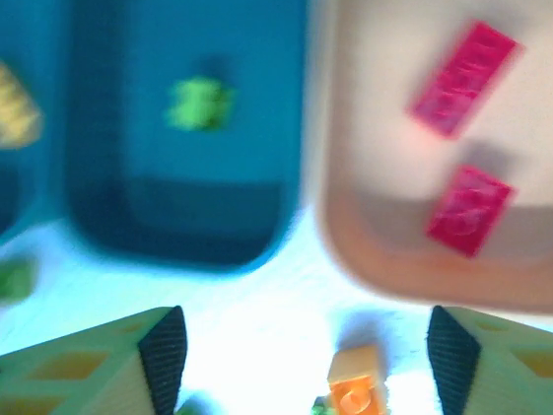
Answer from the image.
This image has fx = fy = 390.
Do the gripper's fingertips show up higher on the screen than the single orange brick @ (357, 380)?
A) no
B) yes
B
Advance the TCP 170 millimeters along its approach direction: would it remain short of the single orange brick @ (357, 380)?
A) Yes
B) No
B
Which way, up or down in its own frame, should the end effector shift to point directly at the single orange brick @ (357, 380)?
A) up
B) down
B
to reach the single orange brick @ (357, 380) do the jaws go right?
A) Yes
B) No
A
